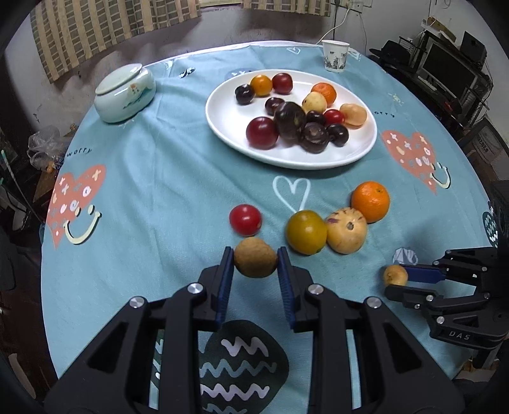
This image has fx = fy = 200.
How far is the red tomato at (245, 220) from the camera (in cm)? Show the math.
Real span ≈ 3.0 cm
Endpoints: (229, 220), (262, 220)
Span in the image = 262 − 229 = 33 px
Depth = focal length × real span / span in the image = 200 × 3.0 / 33 = 18.2 cm
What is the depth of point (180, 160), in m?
0.231
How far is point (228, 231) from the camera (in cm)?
19.1
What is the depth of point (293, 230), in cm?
16.8
